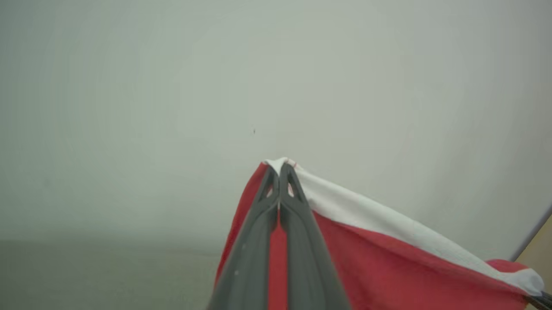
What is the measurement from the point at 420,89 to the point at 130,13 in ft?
2.069

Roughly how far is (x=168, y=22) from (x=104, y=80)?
16.8 cm

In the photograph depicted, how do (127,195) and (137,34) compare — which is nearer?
(137,34)

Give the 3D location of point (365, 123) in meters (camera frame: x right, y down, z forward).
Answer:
(0.217, -0.064, 0.504)

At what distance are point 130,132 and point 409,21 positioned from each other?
63.6 centimetres

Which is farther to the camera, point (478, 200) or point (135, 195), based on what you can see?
point (478, 200)

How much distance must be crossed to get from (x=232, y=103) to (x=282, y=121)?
11.4 cm

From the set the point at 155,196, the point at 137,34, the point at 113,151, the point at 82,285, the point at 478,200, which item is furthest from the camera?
the point at 478,200

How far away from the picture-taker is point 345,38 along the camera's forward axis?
432 millimetres

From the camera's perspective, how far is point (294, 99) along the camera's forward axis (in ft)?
1.504

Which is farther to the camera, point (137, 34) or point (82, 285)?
point (137, 34)

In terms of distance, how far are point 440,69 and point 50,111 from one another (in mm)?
854

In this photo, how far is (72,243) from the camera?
1.115 feet

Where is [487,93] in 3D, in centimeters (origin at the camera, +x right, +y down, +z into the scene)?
(56.5, -15.3, 53.4)

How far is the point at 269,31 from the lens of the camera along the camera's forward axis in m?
0.403

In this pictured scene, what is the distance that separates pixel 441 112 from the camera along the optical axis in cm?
53.0

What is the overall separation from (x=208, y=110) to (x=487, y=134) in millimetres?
763

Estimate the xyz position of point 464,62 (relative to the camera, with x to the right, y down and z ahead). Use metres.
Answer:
(0.464, -0.216, 0.494)

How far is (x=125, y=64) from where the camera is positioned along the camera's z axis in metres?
0.388

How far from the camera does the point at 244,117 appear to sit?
455 mm

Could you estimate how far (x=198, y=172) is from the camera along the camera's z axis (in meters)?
0.480

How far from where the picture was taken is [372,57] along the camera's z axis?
0.454 metres

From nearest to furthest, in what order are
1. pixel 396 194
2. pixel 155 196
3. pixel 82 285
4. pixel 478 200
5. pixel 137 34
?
pixel 82 285
pixel 137 34
pixel 155 196
pixel 396 194
pixel 478 200
